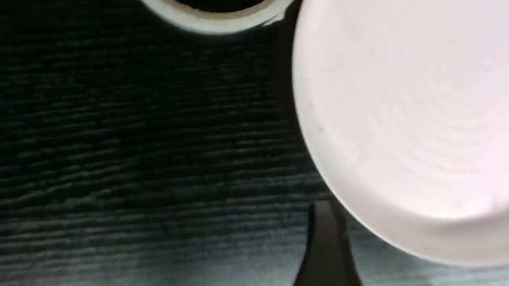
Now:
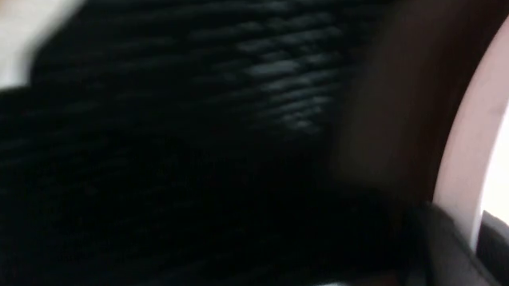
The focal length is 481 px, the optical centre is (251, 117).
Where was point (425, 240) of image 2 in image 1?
on the gripper
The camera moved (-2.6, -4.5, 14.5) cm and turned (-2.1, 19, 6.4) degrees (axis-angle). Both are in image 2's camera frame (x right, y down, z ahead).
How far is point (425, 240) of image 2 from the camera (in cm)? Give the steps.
Match in image 1: it moves with the camera, so can't triangulate
Depth by eye ≈ 9.3 cm
